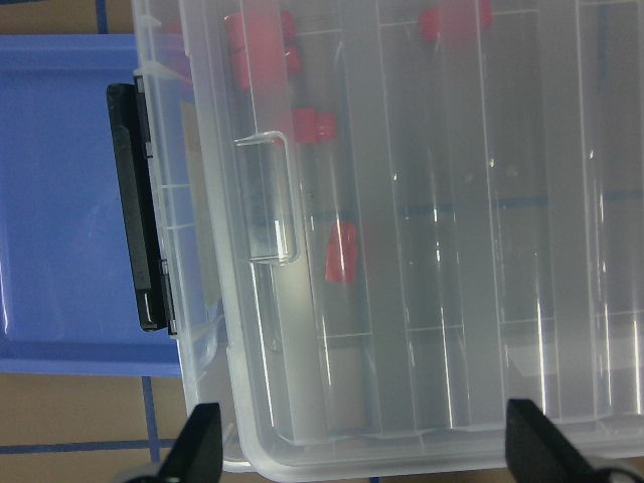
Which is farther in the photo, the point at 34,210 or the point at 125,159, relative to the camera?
the point at 34,210

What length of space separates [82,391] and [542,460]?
49.8 cm

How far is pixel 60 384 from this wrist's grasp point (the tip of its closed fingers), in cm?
45.1

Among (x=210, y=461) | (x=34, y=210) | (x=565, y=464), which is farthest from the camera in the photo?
(x=34, y=210)

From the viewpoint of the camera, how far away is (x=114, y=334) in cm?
48.6

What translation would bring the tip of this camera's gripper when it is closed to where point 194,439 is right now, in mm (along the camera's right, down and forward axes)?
(-46, -6, -38)

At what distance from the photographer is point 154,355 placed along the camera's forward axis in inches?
18.64

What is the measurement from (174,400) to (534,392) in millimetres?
376

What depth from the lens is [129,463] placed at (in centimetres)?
50.3

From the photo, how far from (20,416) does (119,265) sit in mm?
202

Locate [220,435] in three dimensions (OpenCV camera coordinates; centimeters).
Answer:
(-3.3, 6.1, 14.6)

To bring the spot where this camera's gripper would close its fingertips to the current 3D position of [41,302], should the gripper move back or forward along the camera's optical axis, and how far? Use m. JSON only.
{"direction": "forward", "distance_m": 0.322}

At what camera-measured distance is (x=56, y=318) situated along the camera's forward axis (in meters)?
0.484

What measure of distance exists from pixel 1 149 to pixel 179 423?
13.15 inches

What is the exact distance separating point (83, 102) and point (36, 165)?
0.080 m

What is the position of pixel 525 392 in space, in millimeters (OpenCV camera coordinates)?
(106, 81, 247)

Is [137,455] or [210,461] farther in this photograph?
[137,455]

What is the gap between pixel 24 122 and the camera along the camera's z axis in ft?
1.513

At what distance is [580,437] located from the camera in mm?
241

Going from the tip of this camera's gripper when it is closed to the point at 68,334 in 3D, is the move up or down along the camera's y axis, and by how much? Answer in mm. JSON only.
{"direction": "down", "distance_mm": 40}

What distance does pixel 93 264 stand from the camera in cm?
47.7

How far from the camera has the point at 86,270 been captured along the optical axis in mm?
478

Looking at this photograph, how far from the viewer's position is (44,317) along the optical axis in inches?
19.07

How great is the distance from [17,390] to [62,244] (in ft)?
0.554

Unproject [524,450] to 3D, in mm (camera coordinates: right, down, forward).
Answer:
(56, 59, 131)

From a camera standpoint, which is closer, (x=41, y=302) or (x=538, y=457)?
(x=538, y=457)

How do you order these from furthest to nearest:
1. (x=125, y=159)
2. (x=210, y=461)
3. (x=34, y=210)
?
(x=34, y=210) → (x=125, y=159) → (x=210, y=461)
